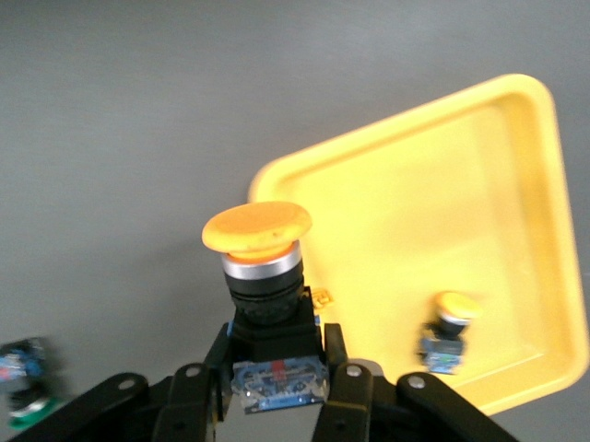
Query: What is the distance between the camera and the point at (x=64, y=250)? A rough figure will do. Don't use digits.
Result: Thirty-three centimetres
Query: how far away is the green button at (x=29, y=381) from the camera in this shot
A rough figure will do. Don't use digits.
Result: Thirty-four centimetres
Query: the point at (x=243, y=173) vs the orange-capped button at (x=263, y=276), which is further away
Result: The point at (x=243, y=173)
